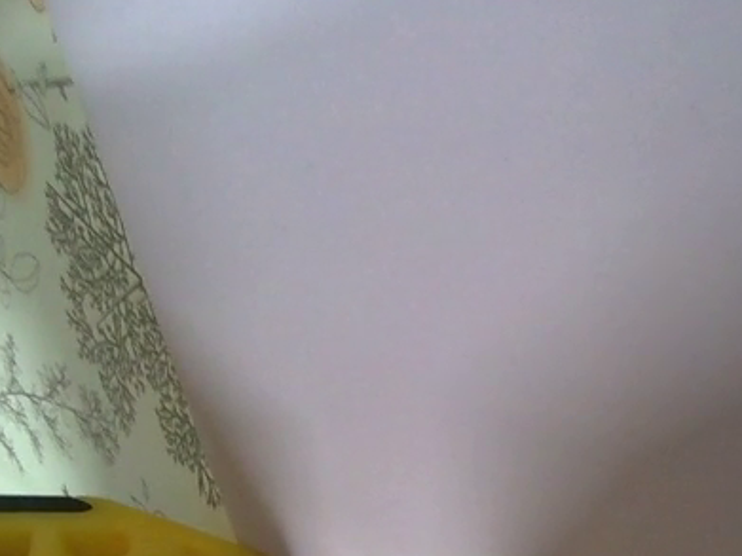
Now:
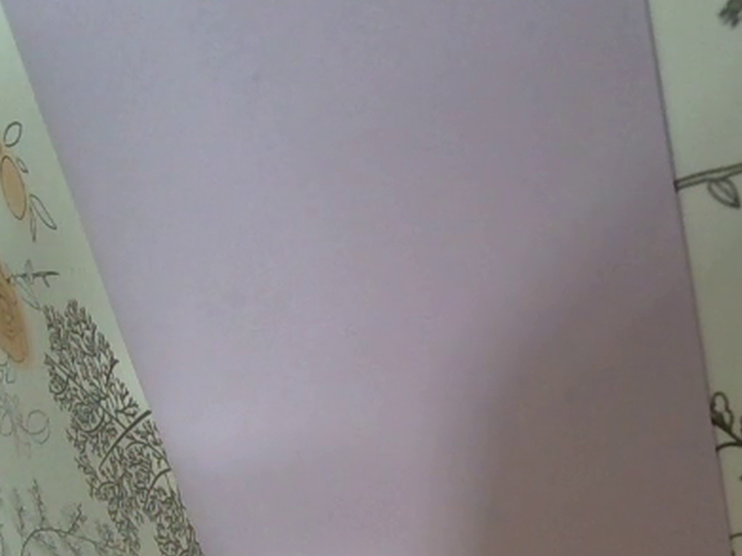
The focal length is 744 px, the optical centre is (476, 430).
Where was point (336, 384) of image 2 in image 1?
[453, 233]
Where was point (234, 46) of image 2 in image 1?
out of view
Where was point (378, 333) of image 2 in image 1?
[532, 168]
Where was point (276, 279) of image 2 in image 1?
[394, 94]
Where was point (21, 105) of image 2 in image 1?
out of view
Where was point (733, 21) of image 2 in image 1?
out of view
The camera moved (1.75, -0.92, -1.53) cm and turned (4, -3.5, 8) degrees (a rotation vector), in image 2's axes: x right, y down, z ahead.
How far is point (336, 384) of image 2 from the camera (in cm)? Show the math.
Same point in image 1: (453, 233)
Lens distortion: small
Corrected for the turn = (453, 233) rotated by (-4, 3.5, -8) degrees = (475, 290)
Disparity in x = 475 - 336 = 139 px
Pixels from centre = 475 - 476 = -1 px
Depth = (focal length * move right - pixels from centre * move ahead) / disparity = (744 * 1.75 - (-1) * (-1.53)) / 139 = (1302 - 1.53) / 139 = 1300.47 / 139 = 9.4 cm
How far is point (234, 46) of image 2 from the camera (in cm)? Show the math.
Same point in image 1: out of view, so can't triangulate
Depth by eye ~ 8.5 cm
